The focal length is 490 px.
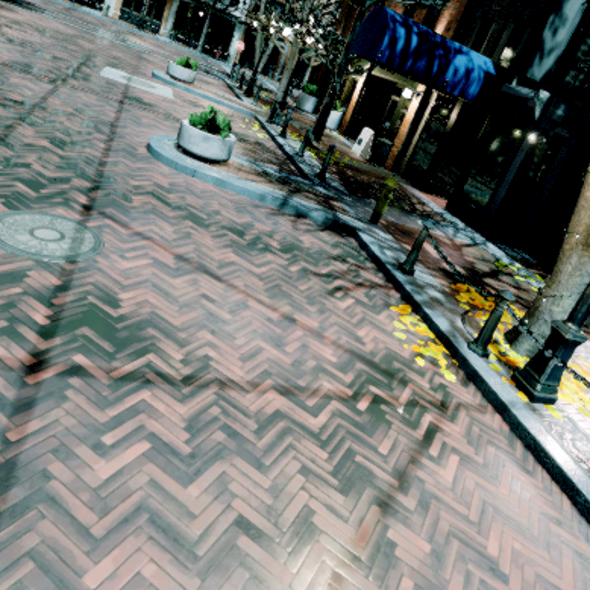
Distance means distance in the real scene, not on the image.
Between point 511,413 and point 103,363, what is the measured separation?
3.79m

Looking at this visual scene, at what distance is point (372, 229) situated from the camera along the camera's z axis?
8.90 m

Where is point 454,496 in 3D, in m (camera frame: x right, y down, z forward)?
(1.21, 1.48, 3.78)

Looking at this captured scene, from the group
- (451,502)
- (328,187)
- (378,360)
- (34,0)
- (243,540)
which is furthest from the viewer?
(34,0)

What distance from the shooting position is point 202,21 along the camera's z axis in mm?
36155

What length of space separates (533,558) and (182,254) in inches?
170

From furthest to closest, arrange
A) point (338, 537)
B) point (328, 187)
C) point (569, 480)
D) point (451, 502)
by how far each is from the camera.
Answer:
point (328, 187), point (569, 480), point (451, 502), point (338, 537)

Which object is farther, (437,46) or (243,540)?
(437,46)

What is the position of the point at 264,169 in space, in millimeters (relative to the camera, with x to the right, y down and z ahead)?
(-622, -2694, 10048)

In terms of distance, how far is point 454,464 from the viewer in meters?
4.09

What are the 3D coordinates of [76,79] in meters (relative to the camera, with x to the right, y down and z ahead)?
(-5.38, -5.38, 11.83)

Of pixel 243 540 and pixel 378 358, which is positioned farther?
pixel 378 358

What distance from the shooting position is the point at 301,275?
20.7ft

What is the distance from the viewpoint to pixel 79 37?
19.0 meters

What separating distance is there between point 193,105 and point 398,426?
13.1 m

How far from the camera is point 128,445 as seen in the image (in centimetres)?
320

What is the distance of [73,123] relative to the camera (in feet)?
28.0

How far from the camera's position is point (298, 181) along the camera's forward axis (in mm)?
10168

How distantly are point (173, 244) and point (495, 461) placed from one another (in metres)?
4.04

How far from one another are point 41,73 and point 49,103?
275 centimetres

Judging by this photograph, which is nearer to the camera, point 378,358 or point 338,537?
point 338,537

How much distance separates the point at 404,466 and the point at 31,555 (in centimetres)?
247

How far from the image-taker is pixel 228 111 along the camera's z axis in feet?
52.6
